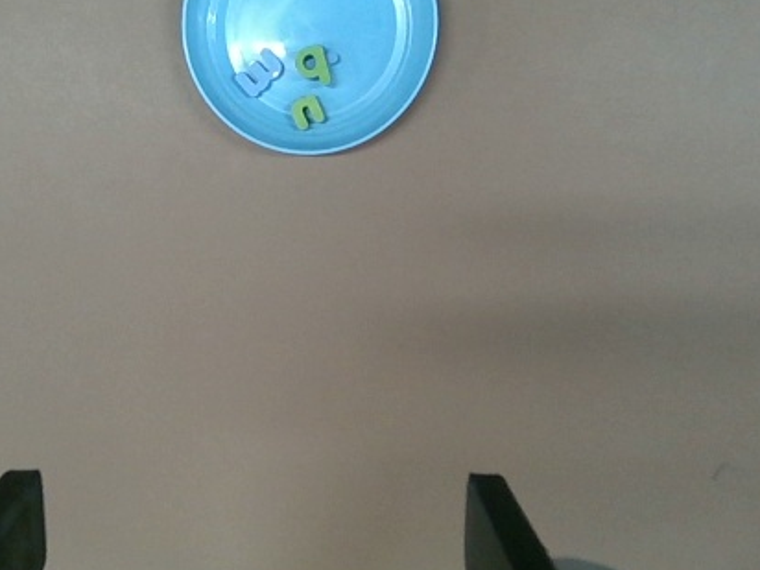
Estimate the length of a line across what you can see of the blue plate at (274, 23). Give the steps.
Actual size ≈ 19.9 cm
Opposite edges: (183, 23), (438, 23)
Size in pixels = 438 - 183 = 255 px
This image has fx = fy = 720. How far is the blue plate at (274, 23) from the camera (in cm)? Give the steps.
Distance = focal length · actual size / size in pixels = 720 · 19.9 / 255 = 56.2 cm
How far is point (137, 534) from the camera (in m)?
0.663
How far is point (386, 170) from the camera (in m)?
0.594
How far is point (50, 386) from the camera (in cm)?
64.3
